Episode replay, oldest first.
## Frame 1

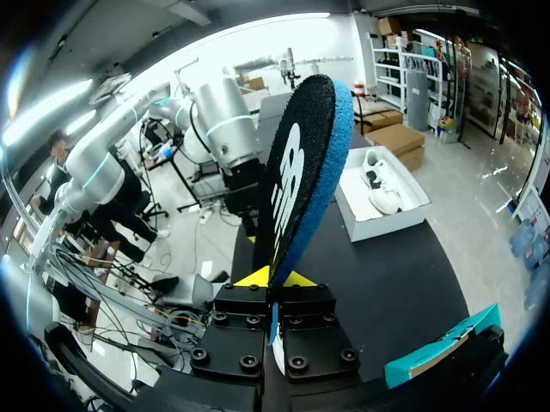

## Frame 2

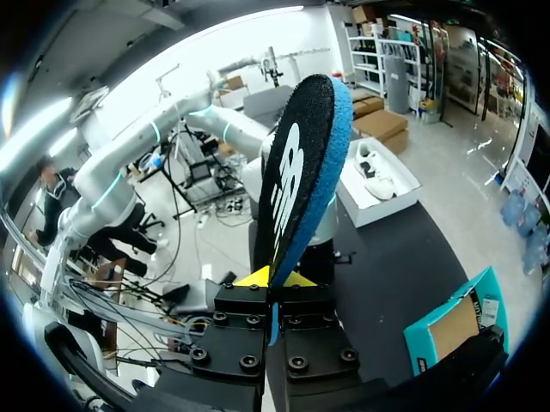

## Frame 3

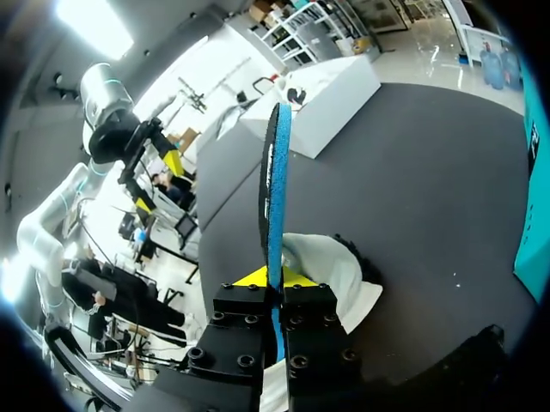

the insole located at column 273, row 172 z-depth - 76 mm
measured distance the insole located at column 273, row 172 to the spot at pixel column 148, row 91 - 4986 mm
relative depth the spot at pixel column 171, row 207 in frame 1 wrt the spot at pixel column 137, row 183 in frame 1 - 429 mm
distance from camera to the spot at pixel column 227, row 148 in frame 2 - 2599 mm
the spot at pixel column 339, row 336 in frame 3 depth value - 56 mm
